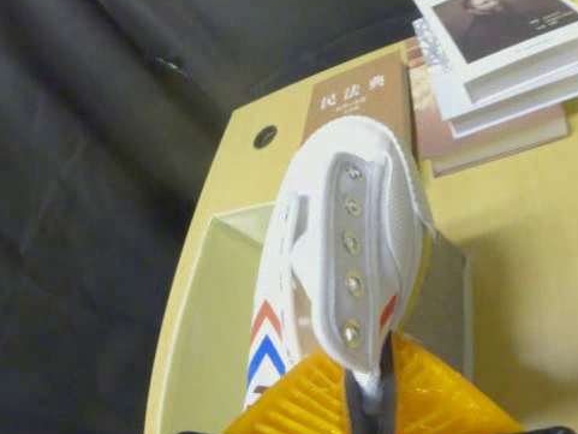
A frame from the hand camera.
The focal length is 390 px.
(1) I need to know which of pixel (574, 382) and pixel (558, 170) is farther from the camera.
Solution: pixel (558, 170)
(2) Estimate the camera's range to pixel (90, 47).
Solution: 742 mm
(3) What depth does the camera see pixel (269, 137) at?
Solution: 705 mm
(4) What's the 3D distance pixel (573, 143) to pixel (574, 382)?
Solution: 284 mm
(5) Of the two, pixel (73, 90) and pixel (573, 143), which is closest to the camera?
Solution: pixel (573, 143)
